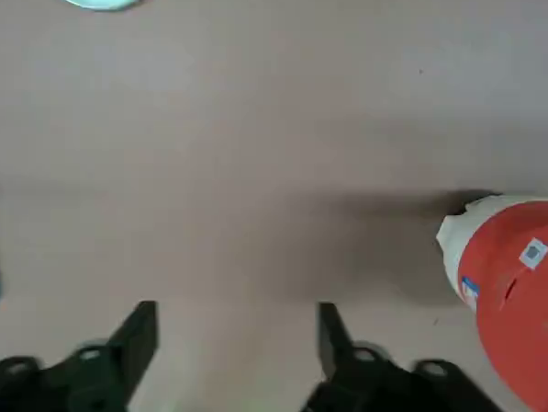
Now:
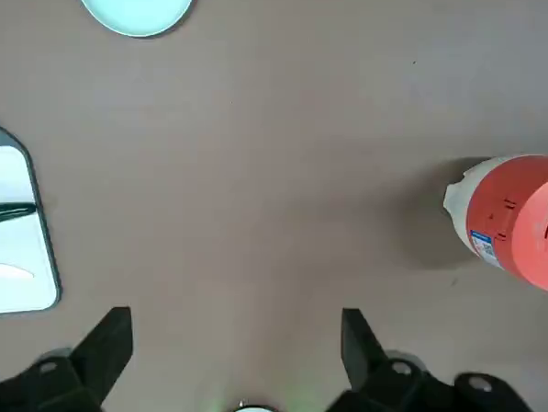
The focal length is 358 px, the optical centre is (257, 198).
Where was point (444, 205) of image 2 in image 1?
[437, 237]
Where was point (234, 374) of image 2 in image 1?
[186, 394]
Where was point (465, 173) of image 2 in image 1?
[468, 206]
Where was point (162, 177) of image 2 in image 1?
[117, 175]
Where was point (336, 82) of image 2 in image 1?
[328, 85]
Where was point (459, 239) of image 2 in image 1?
[446, 278]
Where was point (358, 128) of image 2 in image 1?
[349, 142]
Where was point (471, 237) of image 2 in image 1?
[463, 286]
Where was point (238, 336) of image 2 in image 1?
[193, 355]
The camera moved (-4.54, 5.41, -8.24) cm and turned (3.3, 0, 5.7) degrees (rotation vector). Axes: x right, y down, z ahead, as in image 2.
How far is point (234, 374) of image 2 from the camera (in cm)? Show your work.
Same point in image 1: (186, 394)
Lens distortion: small
Without the rotation = (186, 394) rotated by (-3.3, 0, -5.7) degrees = (205, 428)
Shift in y = 428 - 374 = 54 px
Pixels from centre = 428 - 198 = 230 px
Depth = (focal length * move down - pixels from centre * move ahead) / shift = (358 * 5.41 - 230 * (-8.24)) / 54 = (1936.78 - (-1895.2)) / 54 = 3831.98 / 54 = 71.0 cm
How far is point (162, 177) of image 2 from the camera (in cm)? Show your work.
Same point in image 1: (117, 175)
Lens distortion: small
Without the rotation = (117, 175) rotated by (-3.3, 0, -5.7) degrees = (117, 210)
Shift in x = 117 - 162 = -45 px
Pixels from centre = 117 - 257 = -140 px
Depth = (focal length * move right - pixels from centre * move ahead) / shift = (358 * (-4.54) - (-140) * (-8.24)) / (-45) = (-1625.32 - 1153.6) / (-45) = -2778.92 / (-45) = 61.8 cm
